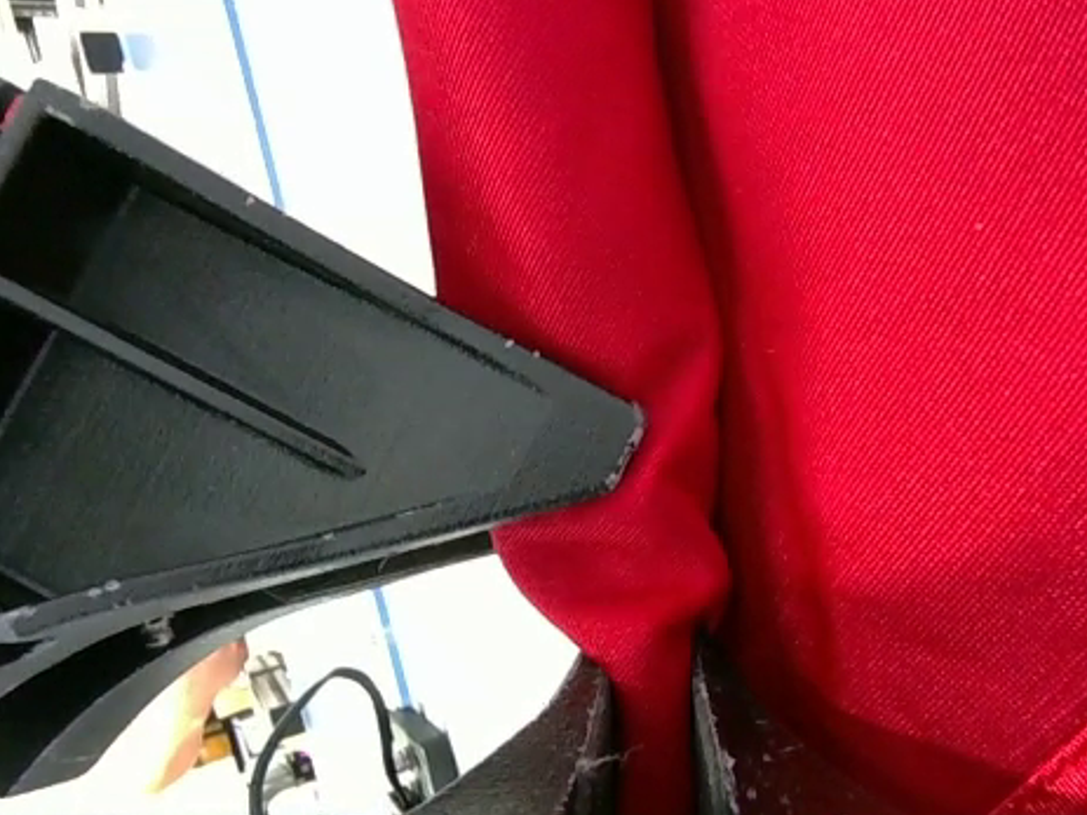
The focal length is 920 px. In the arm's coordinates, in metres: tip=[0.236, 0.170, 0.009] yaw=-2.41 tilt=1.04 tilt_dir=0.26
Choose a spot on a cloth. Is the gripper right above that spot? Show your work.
Cloth: at (1003, 285)
Spot straight below the gripper: (710, 639)
Offset right in the picture ≈ 0.048 m
Offset up in the picture ≈ 0.067 m
Picture right, in the arm's axes = (cos(yaw), sin(yaw)) = (cos(-2.41), sin(-2.41)) = (-0.744, -0.668)
Picture up, in the arm's axes = (-sin(yaw), cos(yaw)) = (0.668, -0.744)
Move = offset right × picture right + offset up × picture up = 0.048 × (-0.744, -0.668) + 0.067 × (0.668, -0.744) = (0.009, -0.082) m
New position = tip + move = (0.236, 0.170) + (0.009, -0.082) = (0.245, 0.088) m
Length of the move = √(0.009² + (-0.082)²) = 0.082 m
Lined up (within 0.02 m)? 0.082 ≥ 0.02, so no
